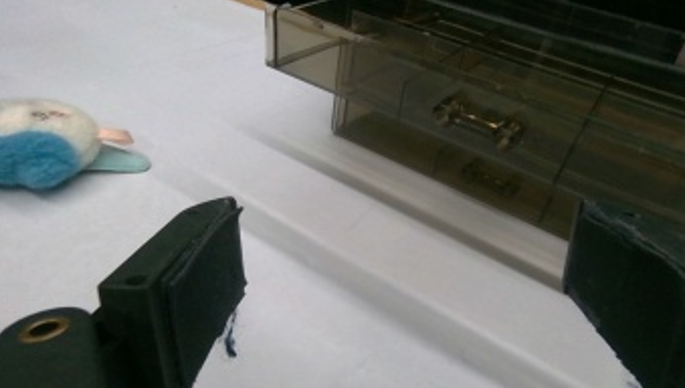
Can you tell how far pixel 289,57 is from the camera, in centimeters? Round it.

Its depth is about 22 cm.

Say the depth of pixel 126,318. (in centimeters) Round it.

About 6 cm from the camera.

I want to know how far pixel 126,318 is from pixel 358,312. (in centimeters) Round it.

approx 14 cm

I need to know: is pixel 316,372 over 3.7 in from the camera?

yes

